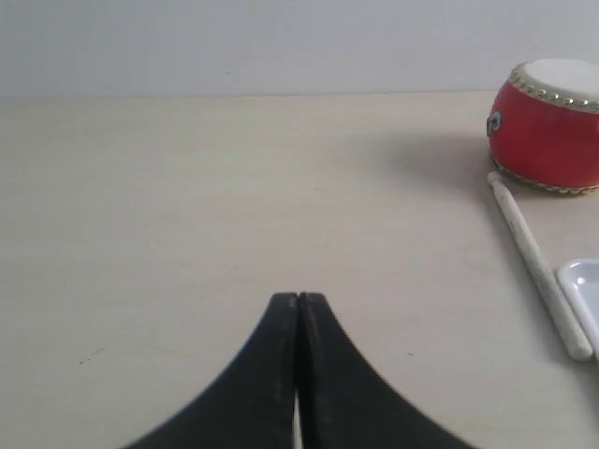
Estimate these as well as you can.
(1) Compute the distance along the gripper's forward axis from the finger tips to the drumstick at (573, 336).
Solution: Around 6.7 inches forward.
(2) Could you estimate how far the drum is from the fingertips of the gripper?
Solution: I estimate 16.0 inches.
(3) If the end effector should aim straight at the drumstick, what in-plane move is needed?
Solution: Slide 7.5 inches right and 5.0 inches down.
